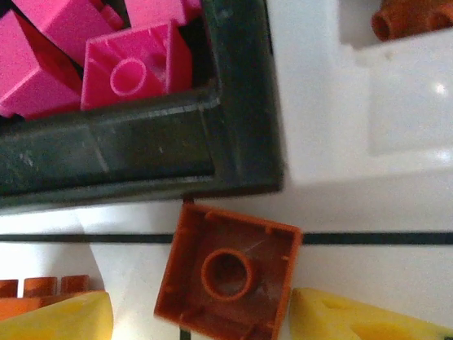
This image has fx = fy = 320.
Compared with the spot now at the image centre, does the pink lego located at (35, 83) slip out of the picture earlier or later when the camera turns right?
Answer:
Earlier
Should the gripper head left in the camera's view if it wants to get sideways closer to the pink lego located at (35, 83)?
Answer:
Yes
